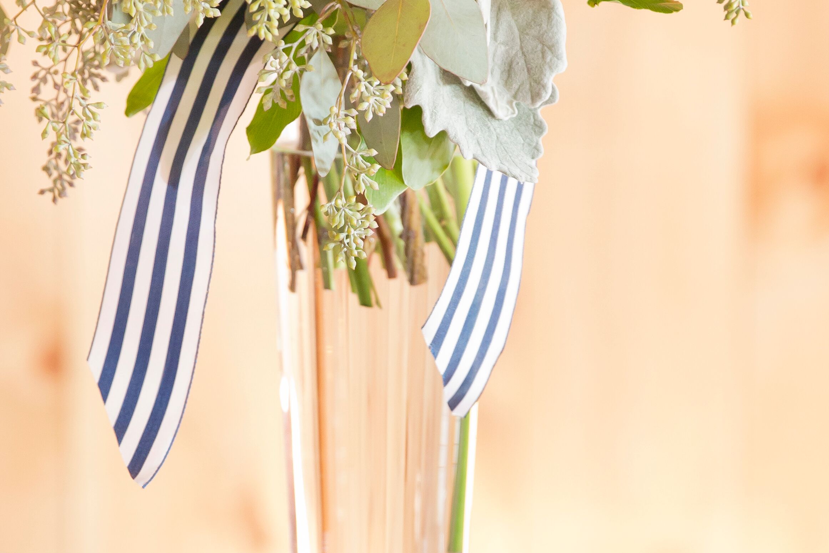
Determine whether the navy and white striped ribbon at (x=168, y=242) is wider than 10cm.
no
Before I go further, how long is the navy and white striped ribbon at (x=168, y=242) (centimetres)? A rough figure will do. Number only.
25
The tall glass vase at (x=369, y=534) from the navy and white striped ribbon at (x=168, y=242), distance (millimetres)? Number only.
191
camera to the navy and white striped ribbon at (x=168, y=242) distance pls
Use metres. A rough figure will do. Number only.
1.56
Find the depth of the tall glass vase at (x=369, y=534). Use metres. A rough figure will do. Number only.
1.57
